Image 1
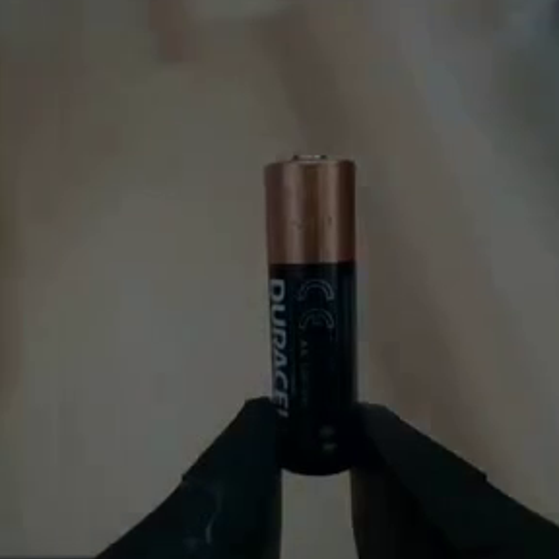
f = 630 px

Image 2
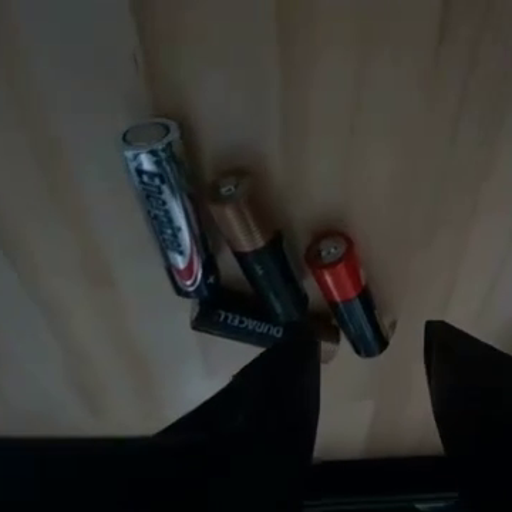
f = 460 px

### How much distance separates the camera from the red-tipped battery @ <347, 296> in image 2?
13.5 centimetres

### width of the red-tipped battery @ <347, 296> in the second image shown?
1.2 centimetres

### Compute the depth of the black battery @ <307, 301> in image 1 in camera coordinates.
9.5 centimetres

